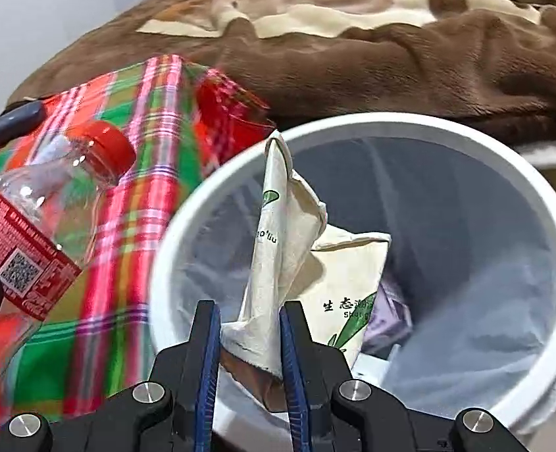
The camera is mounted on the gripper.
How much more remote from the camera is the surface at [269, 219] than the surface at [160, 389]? 5.0 cm.
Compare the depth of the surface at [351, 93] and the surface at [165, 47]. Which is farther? The surface at [165, 47].
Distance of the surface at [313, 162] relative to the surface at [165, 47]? 48.8 cm.
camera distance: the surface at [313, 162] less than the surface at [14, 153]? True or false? True.
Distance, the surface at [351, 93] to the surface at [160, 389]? 46.1 cm.
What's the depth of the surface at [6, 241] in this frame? 13.2 cm.
